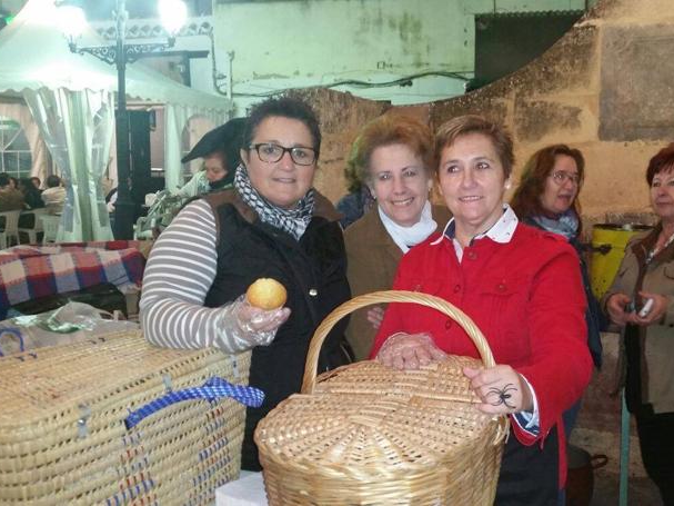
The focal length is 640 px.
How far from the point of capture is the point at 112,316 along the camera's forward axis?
113 inches

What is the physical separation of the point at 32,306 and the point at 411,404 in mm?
2284

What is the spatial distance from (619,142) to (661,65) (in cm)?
52

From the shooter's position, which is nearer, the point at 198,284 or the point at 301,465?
the point at 301,465

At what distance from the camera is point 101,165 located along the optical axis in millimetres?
9711

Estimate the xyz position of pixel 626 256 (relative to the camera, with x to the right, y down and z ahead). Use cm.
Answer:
(144, 2, 317)

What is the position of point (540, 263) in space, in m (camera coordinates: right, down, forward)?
(0.53, 0.03, 1.67)

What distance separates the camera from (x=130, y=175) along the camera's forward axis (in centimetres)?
886

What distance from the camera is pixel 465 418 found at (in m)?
1.22

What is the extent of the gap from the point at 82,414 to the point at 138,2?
17349 millimetres

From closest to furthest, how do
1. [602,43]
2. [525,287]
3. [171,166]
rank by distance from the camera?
[525,287]
[602,43]
[171,166]

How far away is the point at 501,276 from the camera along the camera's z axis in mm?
1690

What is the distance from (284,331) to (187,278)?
34cm

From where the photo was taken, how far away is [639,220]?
4.17 meters

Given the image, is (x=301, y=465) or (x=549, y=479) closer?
(x=301, y=465)

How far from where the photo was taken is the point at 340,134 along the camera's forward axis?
495cm

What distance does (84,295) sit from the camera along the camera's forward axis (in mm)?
3147

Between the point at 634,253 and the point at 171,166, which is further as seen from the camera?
the point at 171,166

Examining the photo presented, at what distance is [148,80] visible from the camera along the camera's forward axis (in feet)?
33.0

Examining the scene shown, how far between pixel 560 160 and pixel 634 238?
65 centimetres

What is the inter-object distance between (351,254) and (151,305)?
90 cm

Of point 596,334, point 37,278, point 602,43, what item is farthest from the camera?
point 602,43

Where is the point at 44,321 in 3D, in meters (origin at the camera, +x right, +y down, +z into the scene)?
(-1.11, 0.26, 2.47)
